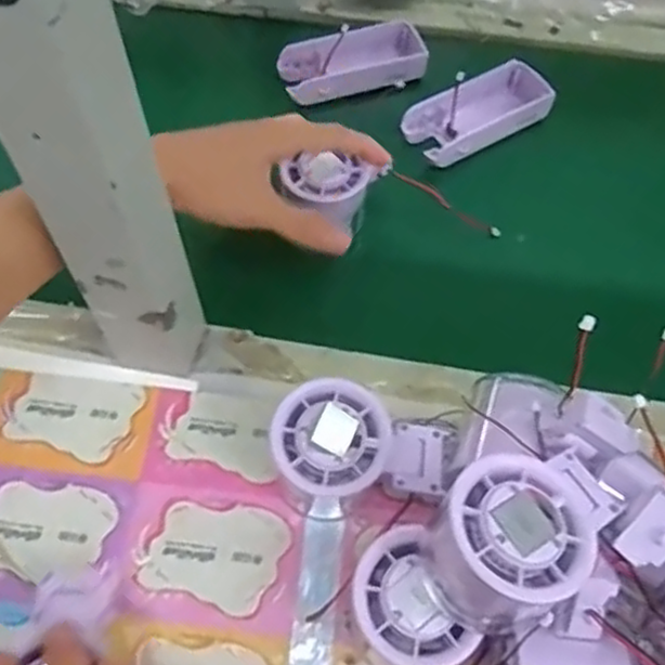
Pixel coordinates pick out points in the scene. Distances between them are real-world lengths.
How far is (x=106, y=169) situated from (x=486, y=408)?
0.222m

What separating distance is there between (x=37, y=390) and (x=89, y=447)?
0.046 m

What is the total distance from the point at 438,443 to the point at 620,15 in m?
0.415

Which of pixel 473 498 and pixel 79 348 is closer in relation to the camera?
pixel 473 498

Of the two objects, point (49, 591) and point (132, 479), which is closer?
point (49, 591)

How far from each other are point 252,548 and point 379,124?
0.319 metres

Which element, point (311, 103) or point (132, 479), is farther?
point (311, 103)

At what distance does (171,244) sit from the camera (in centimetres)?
36.5

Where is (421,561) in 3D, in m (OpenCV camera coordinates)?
(0.040, 0.102, 0.347)

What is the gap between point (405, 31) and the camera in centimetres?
58.2

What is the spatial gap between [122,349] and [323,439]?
0.142m

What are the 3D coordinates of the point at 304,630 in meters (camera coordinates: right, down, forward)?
(-0.014, 0.146, 0.383)

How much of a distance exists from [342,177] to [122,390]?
18.6 centimetres

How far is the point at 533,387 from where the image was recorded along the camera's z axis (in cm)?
38.9

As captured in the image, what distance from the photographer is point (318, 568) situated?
15.57 inches

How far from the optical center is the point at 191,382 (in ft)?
1.431

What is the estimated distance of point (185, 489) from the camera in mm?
411

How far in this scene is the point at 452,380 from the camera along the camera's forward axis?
45.4cm

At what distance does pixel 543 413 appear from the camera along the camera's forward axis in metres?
0.363

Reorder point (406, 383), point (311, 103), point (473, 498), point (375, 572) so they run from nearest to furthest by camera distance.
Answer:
point (473, 498) → point (375, 572) → point (406, 383) → point (311, 103)

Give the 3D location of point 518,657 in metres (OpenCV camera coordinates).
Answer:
(0.077, 0.135, 0.327)

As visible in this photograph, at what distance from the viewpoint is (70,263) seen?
1.138ft

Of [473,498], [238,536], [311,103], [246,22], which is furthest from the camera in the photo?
[246,22]
